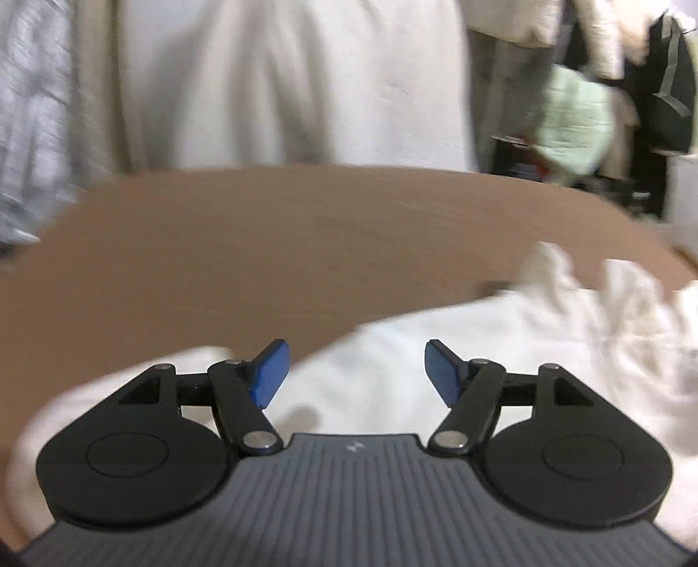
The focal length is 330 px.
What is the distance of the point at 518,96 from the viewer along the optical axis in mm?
899

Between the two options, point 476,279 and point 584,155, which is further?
point 584,155

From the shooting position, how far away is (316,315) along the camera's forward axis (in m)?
0.311

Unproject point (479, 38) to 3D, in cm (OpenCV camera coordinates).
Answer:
(45.7, -89.4, 87.7)

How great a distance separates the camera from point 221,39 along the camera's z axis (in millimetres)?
660

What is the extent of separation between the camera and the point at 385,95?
76.7cm

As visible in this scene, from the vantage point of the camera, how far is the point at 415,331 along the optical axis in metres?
0.275

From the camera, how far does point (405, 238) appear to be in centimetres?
44.1

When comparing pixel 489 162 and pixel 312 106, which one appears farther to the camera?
pixel 489 162

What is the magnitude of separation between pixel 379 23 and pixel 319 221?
667 millimetres

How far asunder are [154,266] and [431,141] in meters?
0.793

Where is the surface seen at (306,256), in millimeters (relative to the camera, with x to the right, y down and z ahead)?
(-57, -32, 390)

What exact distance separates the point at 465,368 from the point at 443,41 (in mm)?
1017

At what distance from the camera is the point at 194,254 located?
375 millimetres

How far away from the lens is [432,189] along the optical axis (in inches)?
24.02

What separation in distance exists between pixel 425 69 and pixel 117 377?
3.201 feet

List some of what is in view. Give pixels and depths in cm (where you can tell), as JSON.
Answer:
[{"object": "white garment", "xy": [502, 349]}, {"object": "pale hanging cloth", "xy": [327, 79], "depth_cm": 68.5}, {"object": "brown table", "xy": [262, 253], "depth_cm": 38.9}]

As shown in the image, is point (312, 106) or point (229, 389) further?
point (312, 106)
